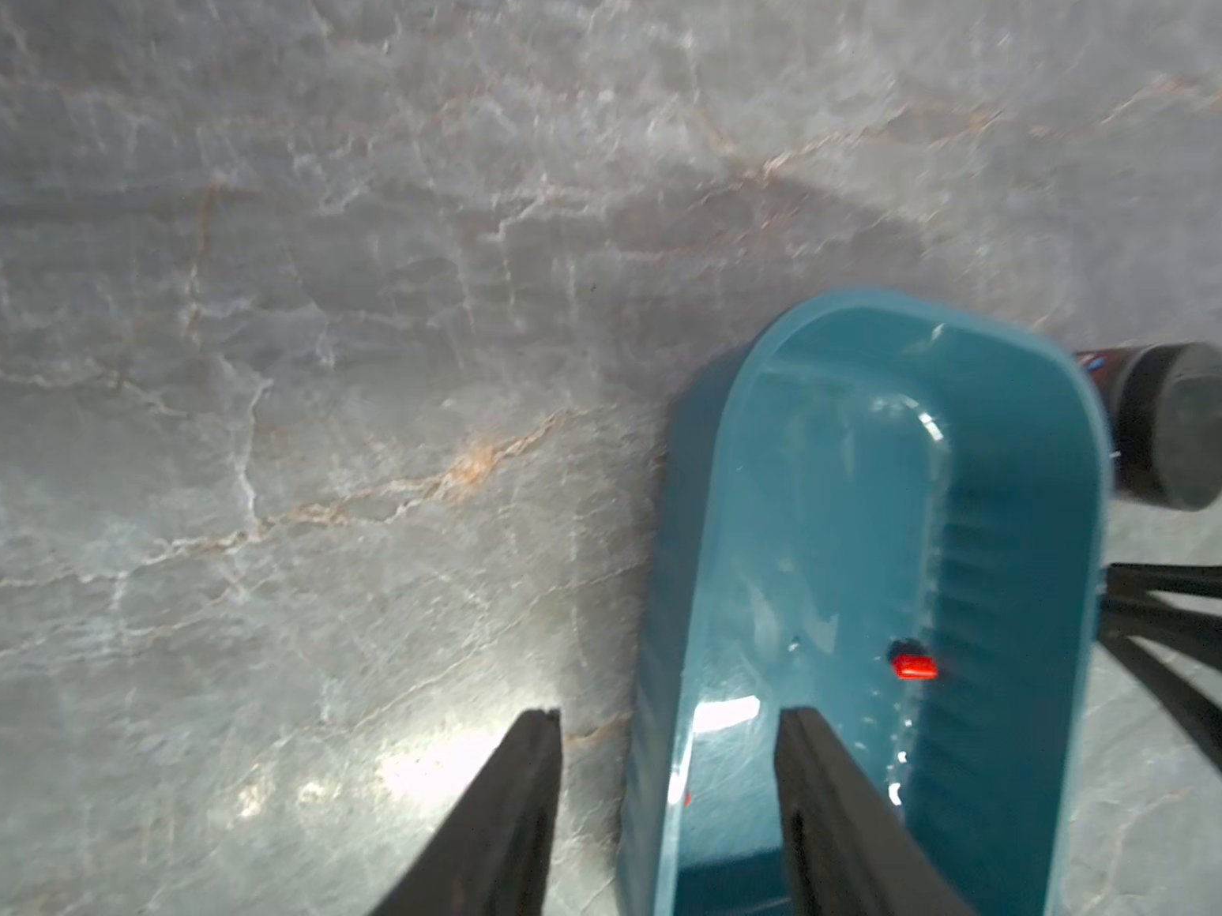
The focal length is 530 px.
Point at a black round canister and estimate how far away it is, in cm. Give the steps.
Pixel: (1175, 423)
Opposite edges: (1157, 345), (1167, 508)
Span in pixels = √((1167 − 1157)² + (508 − 345)²) = 163 px
Actual span ≈ 6.6 cm
Distance = focal length × actual span / span in pixels = 530 × 6.6 / 163 = 21.5 cm
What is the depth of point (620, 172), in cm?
19.2
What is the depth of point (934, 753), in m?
0.238
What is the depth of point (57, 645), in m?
0.143
